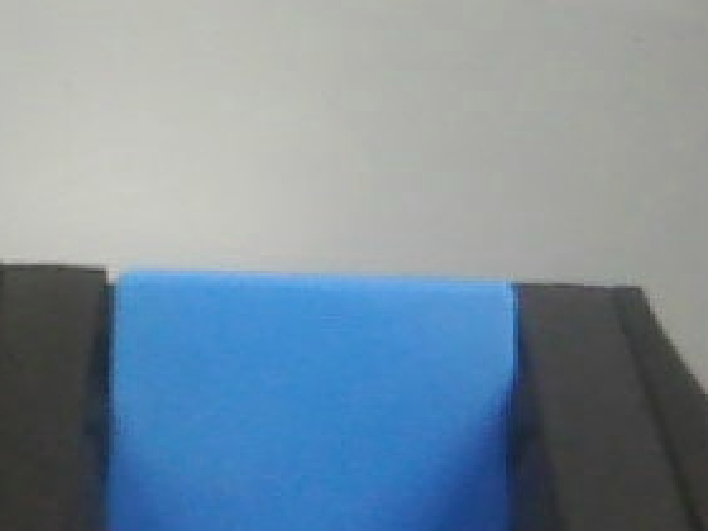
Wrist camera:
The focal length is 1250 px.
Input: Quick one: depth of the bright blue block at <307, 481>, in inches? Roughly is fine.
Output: 5 in
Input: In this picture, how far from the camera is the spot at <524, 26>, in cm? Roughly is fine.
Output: 161 cm
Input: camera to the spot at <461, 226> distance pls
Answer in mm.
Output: 1397 mm
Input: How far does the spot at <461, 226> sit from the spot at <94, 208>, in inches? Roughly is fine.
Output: 16 in
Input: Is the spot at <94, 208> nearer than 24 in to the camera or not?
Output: No
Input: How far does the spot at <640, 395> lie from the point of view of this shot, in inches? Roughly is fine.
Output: 4 in
